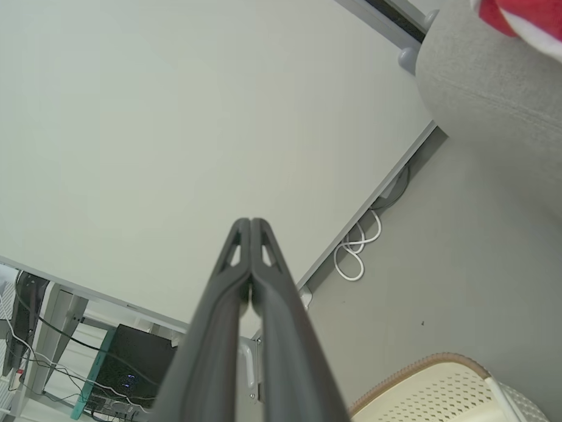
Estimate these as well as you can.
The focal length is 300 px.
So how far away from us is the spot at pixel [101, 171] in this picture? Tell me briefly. Looks like 26.8 inches.
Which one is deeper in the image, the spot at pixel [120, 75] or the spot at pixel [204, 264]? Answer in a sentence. I think the spot at pixel [204, 264].
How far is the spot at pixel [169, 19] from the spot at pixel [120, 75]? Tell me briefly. About 5.9 inches.
